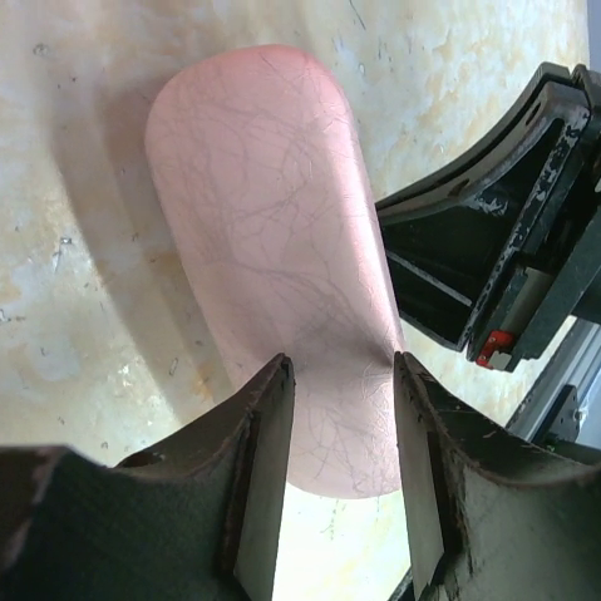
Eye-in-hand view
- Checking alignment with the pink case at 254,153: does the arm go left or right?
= left
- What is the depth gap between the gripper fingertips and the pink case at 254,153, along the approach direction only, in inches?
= 1.7
